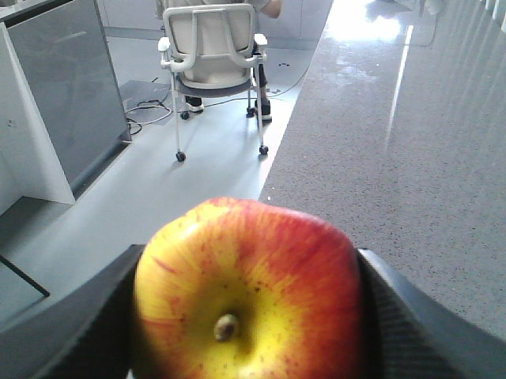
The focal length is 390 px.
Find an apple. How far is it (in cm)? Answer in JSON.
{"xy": [249, 293], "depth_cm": 9.8}
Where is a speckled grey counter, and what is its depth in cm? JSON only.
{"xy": [411, 142], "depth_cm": 90.3}
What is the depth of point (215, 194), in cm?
212.3
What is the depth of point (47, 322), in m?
0.079
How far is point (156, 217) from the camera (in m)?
1.989
